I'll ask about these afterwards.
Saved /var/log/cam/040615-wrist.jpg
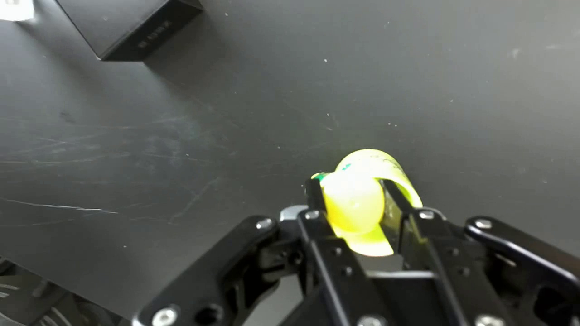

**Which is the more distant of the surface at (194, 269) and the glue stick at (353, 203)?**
The glue stick at (353, 203) is the farther one.

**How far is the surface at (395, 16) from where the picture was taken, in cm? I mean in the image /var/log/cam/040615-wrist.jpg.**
34.7 centimeters or so.

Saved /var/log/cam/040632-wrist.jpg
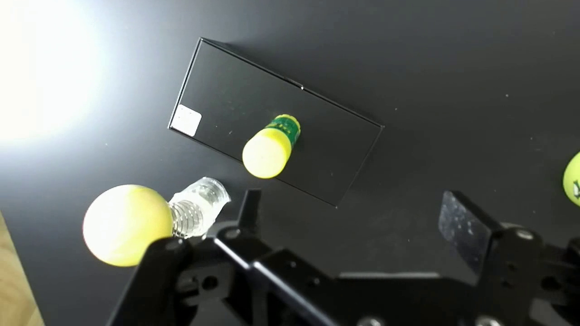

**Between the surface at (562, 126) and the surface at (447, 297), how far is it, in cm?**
The distance is about 40.0 centimeters.

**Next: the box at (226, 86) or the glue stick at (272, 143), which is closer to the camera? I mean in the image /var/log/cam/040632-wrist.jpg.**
Should be the glue stick.

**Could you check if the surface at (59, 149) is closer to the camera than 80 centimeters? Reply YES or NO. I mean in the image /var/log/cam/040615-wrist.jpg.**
YES

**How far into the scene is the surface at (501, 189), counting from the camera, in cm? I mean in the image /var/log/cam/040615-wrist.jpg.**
Around 38.6 centimeters.

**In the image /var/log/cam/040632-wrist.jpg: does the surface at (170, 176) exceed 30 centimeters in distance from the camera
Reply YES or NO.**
YES

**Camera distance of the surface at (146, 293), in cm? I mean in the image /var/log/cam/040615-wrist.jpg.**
Estimated at 51.1 centimeters.

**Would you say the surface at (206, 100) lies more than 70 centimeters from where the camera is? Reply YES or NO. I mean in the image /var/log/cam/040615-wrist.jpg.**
NO

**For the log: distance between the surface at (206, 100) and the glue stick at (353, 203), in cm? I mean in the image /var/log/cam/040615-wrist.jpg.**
29.8 centimeters

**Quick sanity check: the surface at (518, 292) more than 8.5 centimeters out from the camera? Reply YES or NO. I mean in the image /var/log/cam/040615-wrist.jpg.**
YES

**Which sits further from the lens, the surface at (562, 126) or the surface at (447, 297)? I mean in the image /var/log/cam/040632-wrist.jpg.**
The surface at (562, 126) sits farther back.

